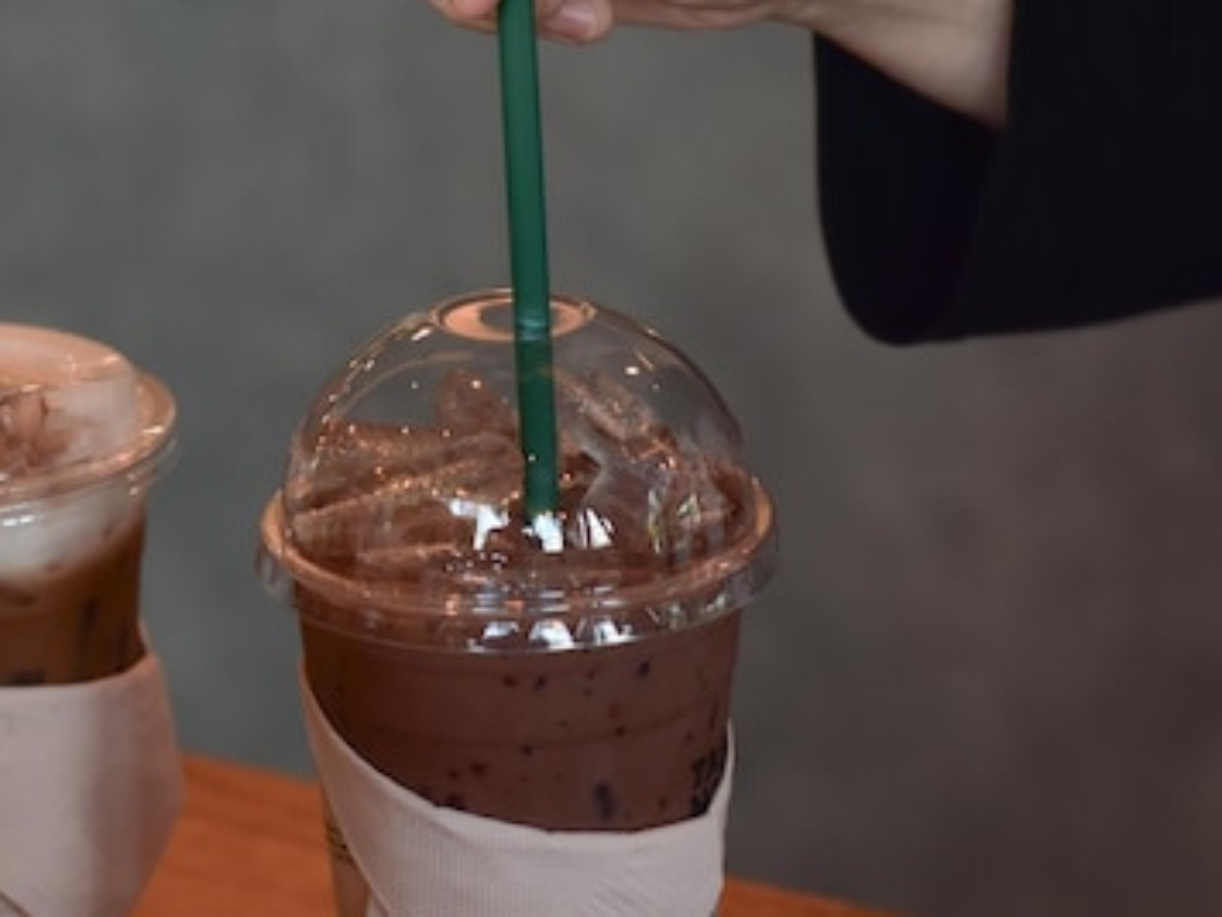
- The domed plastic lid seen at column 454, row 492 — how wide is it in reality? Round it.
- 4 inches
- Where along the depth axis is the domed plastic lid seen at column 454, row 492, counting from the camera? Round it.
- 33 inches
